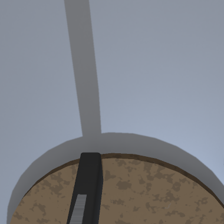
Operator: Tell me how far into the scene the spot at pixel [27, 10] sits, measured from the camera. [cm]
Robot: 10.3 centimetres
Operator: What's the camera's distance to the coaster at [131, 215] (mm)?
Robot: 123 millimetres
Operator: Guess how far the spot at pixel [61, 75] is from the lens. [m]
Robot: 0.110 metres
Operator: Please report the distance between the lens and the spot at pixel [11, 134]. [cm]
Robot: 12.1 centimetres
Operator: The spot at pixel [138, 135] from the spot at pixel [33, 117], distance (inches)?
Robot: 1.6 inches
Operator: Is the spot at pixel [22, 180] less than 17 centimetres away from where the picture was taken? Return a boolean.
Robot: true
